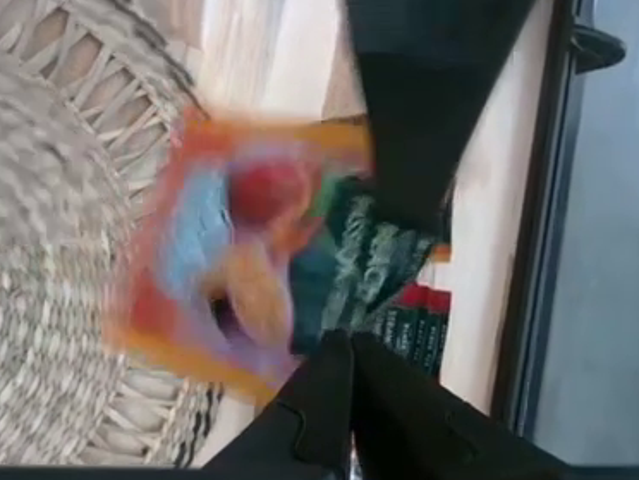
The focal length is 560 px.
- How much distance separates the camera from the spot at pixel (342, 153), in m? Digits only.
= 0.111
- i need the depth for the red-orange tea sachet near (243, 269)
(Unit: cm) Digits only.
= 11.4
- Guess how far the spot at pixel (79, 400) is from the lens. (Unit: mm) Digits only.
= 280
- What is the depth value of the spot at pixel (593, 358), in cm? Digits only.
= 218.2
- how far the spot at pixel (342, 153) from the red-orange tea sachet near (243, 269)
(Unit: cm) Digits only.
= 3.1
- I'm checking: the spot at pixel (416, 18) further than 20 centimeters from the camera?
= No.
